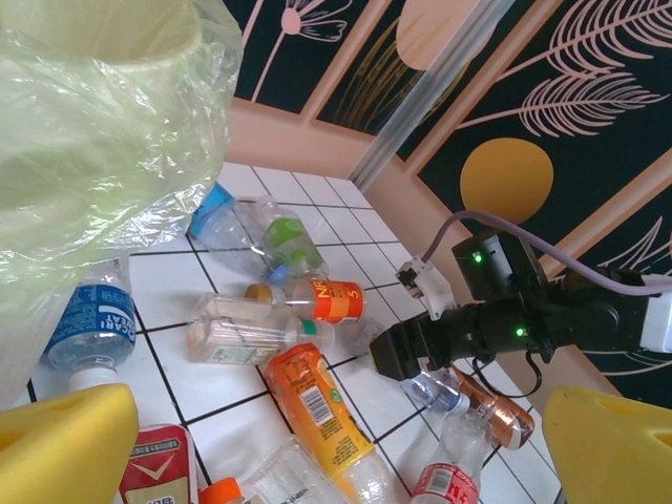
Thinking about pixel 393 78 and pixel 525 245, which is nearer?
pixel 525 245

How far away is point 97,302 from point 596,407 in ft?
1.130

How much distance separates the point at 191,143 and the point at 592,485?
0.459 feet

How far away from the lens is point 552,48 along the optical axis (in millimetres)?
744

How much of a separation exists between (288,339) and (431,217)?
567mm

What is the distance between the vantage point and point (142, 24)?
21.5cm

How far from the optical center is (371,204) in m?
1.010

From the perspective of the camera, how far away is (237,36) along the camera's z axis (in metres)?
0.188

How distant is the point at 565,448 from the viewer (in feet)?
0.282

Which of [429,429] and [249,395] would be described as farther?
[429,429]

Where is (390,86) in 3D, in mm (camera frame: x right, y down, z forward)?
(113, -338, 834)

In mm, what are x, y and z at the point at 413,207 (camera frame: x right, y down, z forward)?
(179, -106, 942)

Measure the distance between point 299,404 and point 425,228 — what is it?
0.613 metres

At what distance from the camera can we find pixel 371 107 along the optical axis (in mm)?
852

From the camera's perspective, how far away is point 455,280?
0.887 m

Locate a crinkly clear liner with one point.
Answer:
[117, 158]

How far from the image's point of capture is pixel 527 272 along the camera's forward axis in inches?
15.58

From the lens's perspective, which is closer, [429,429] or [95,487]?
[95,487]
